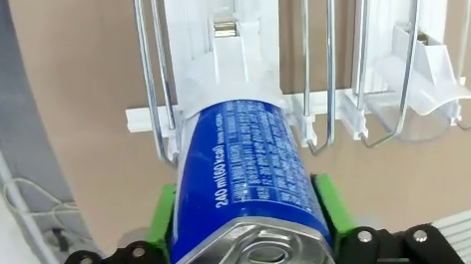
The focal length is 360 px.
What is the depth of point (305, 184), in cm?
11.9
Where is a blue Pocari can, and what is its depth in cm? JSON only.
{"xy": [251, 250], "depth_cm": 9.9}
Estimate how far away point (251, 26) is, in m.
0.20
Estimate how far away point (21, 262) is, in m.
1.31
